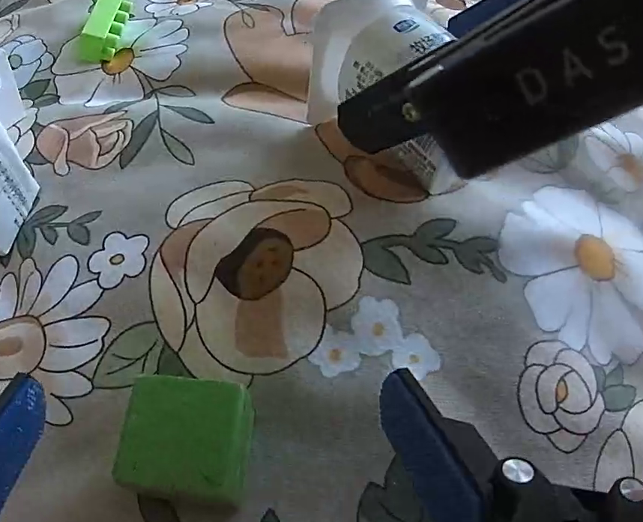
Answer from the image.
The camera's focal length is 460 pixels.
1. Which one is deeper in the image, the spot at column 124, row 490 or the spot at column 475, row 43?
spot at column 124, row 490
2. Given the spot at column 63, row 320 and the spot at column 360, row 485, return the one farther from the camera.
spot at column 63, row 320
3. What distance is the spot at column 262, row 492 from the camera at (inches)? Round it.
5
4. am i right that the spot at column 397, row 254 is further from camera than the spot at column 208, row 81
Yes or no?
No.
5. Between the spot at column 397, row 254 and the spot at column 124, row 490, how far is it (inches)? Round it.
4
